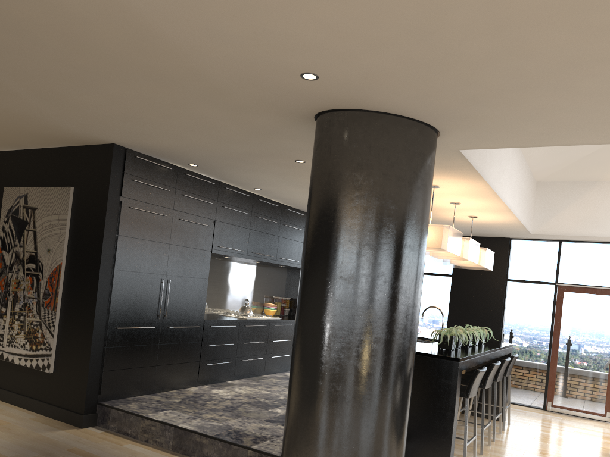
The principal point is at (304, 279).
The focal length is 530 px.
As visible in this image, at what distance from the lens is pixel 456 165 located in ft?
15.0

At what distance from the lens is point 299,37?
2516 millimetres

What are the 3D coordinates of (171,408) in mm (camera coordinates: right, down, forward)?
(-1320, 1282, 5192)

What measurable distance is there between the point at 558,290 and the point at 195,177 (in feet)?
19.5

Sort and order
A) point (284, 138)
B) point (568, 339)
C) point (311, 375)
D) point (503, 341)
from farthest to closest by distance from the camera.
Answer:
point (503, 341), point (568, 339), point (284, 138), point (311, 375)

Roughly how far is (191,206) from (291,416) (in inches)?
129

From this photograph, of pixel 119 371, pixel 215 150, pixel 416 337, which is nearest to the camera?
pixel 416 337

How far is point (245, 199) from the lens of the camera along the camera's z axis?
22.5 ft

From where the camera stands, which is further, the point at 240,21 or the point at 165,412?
the point at 165,412

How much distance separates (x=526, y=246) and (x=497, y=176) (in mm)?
3694

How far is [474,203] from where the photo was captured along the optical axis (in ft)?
20.3

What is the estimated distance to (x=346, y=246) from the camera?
11.2 ft

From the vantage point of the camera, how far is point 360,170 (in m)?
3.42

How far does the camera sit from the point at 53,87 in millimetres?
3611

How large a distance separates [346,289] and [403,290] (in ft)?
1.33

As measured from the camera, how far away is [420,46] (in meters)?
2.49

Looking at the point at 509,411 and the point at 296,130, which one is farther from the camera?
the point at 509,411

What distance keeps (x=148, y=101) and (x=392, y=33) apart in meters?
2.00

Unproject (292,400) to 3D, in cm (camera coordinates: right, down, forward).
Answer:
(-8, 82, 351)

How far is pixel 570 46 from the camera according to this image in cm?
234

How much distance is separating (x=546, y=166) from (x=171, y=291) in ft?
17.8

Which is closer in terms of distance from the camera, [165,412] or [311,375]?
[311,375]

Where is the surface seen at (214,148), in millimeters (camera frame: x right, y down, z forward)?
(-837, -1202, 4842)
